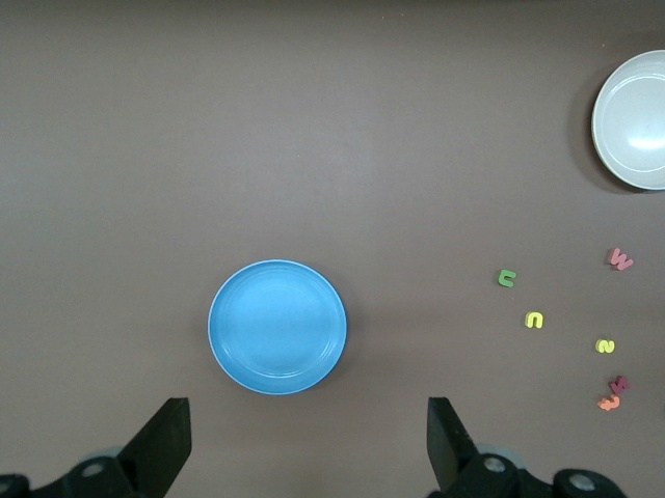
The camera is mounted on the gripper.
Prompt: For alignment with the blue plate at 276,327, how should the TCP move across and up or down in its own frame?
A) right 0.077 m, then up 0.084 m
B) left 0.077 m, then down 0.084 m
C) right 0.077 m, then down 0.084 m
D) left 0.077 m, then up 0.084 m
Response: B

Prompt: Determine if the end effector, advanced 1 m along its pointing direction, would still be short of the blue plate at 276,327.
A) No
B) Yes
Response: A

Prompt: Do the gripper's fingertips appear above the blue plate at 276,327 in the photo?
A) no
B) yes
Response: A

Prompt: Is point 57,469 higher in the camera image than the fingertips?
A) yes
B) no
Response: B

